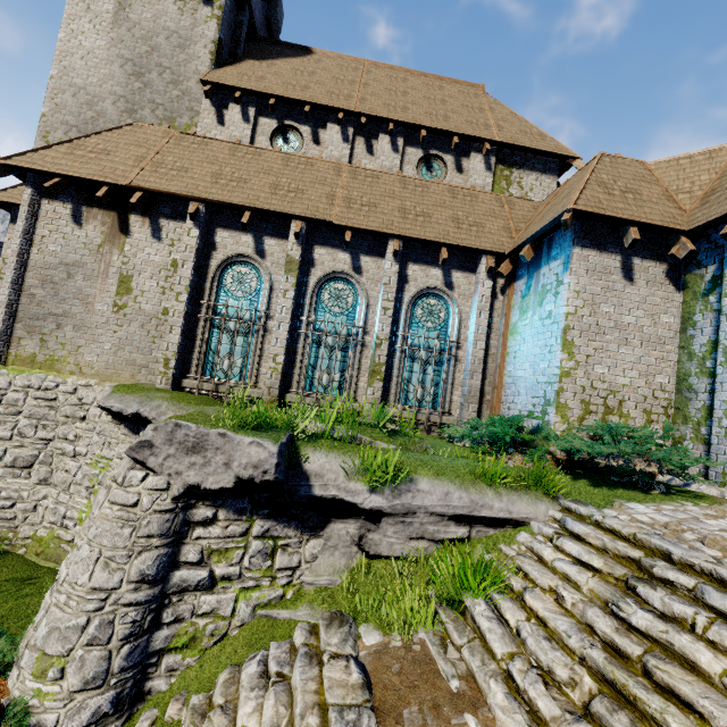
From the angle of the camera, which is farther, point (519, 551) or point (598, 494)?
point (598, 494)

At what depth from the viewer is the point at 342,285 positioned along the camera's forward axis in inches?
452

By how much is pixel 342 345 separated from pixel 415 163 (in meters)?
8.97

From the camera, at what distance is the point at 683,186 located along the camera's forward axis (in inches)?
387

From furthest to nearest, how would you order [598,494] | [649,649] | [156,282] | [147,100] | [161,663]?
[147,100] → [156,282] → [598,494] → [161,663] → [649,649]

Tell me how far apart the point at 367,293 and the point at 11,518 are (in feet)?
36.5

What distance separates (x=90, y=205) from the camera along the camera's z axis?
1085 centimetres

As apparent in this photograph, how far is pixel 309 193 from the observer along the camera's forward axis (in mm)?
11742

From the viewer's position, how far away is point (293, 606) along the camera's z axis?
594 centimetres

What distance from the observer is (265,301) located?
11039 millimetres

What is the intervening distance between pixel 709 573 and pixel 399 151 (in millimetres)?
15525

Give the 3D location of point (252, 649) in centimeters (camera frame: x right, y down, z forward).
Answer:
(-167, 430, 547)

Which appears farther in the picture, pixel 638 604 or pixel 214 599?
pixel 214 599

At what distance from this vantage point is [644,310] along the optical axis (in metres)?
9.02

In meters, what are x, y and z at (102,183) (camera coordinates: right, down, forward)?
(-7.47, -5.16, 10.41)

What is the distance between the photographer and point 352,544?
6.58 metres

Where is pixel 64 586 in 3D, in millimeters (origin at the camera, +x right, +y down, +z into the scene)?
(-4156, 3099, 5047)

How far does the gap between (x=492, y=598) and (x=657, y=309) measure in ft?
26.9

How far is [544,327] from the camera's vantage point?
9.59 m

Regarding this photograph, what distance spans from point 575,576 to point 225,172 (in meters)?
13.5

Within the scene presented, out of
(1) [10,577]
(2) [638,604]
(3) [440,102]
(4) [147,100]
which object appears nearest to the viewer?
(2) [638,604]

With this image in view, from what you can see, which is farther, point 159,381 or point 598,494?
point 159,381

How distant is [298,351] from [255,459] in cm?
603
